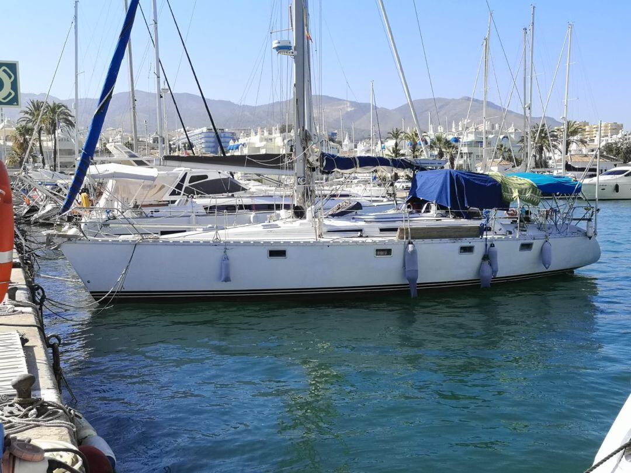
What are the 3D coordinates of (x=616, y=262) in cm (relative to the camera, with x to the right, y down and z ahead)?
(1016, 88, 2002)

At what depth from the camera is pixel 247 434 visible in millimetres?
7547

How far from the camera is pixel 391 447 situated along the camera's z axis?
7.18 metres

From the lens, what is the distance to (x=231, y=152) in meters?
63.3

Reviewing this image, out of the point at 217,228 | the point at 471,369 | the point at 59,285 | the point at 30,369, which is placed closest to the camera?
the point at 30,369

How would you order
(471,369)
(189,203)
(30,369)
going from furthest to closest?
(189,203), (471,369), (30,369)

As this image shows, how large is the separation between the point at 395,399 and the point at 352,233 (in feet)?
20.8

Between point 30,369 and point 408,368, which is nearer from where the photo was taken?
point 30,369

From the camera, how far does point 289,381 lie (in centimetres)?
933

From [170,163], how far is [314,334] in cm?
730

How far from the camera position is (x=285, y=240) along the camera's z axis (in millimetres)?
13422

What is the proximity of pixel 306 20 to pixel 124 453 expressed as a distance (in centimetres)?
1257

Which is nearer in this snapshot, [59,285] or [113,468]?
[113,468]

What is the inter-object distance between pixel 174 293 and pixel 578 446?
922 cm

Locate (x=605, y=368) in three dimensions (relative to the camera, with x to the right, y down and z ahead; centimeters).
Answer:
(476, 216, 973)

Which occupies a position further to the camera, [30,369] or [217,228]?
[217,228]

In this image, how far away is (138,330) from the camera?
1206cm

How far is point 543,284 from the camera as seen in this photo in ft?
52.6

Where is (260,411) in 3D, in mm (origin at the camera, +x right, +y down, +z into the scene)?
(-764, 2428, 8203)

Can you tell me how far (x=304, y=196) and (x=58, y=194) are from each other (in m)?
6.19

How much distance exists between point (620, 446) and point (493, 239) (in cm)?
1093

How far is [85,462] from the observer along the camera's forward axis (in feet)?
14.9

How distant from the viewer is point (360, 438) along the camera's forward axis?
24.3 ft
